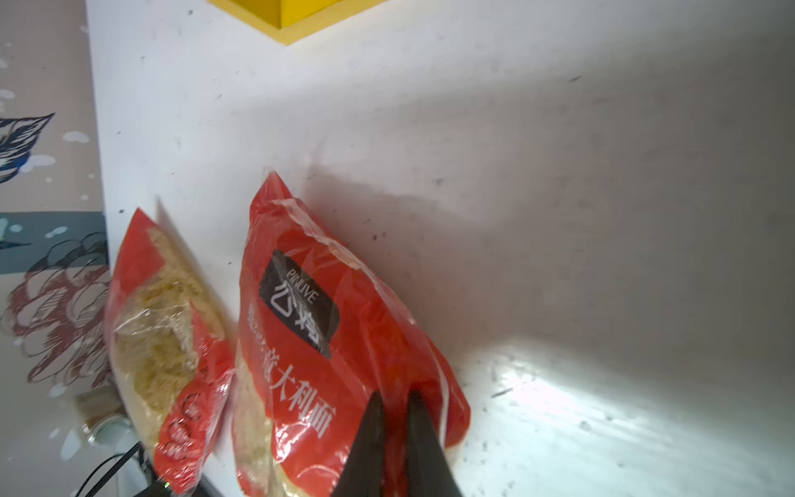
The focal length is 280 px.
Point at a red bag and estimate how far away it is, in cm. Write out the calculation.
Pixel: (169, 354)
Edges: (129, 225), (203, 464)
Apparent size = √((203 − 129)² + (464 − 225)²) = 250 px
Real size ≈ 23.4 cm
Depth = focal length × real size / apparent size = 280 × 23.4 / 250 = 26.2 cm
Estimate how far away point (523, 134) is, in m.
0.113
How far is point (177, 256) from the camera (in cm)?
28.4
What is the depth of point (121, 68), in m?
0.352
